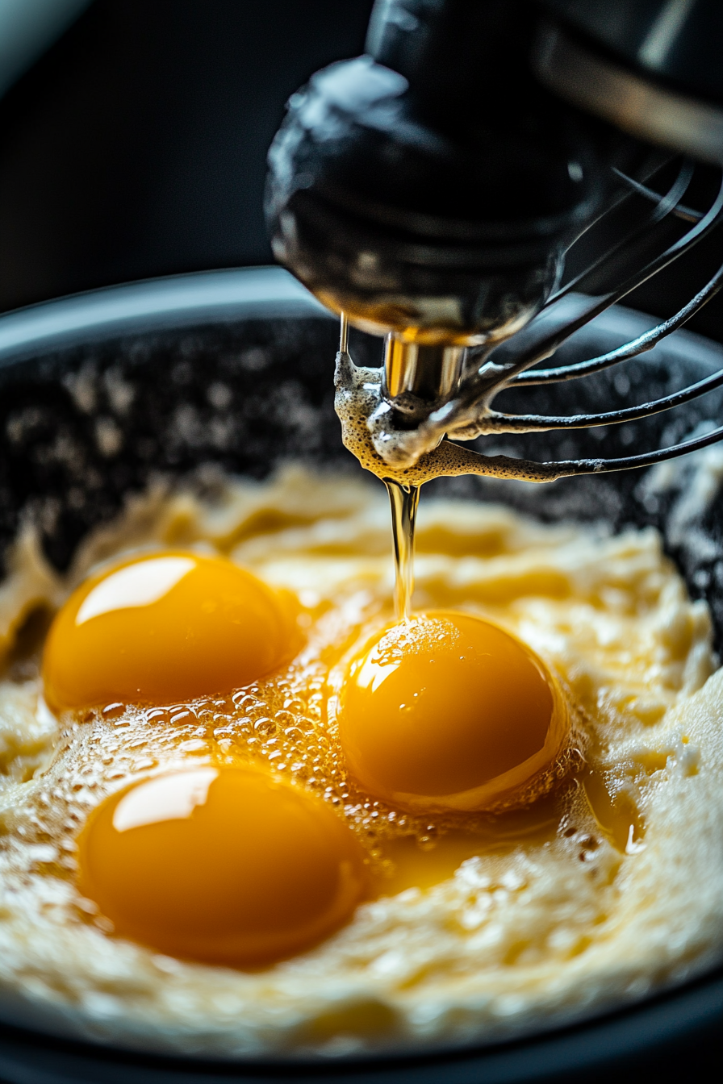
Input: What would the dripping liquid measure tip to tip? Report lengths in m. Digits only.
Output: 0.022
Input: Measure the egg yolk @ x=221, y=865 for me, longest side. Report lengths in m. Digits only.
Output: 0.042
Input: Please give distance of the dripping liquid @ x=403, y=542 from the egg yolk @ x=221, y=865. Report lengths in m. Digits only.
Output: 0.060
